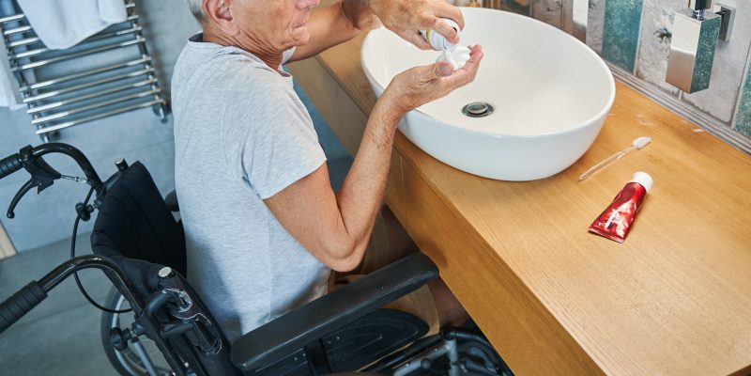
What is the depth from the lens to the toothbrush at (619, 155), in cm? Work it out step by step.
Edge pixels: (578, 177), (650, 137)
True size across the line of sight ~ 15.7 cm
Size in the image = sqrt((650 - 578)**2 + (177 - 137)**2) = 82 px
Focal length ~ 650 px
Depth = focal length * true size / size in the image = 650 * 15.7 / 82 = 124.5 cm
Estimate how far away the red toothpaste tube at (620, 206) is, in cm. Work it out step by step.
Edge pixels: (652, 177), (601, 237)
True size across the line of sight ~ 12.9 cm
Size in the image = sqrt((652 - 601)**2 + (237 - 177)**2) = 79 px
Depth = focal length * true size / size in the image = 650 * 12.9 / 79 = 106.1 cm
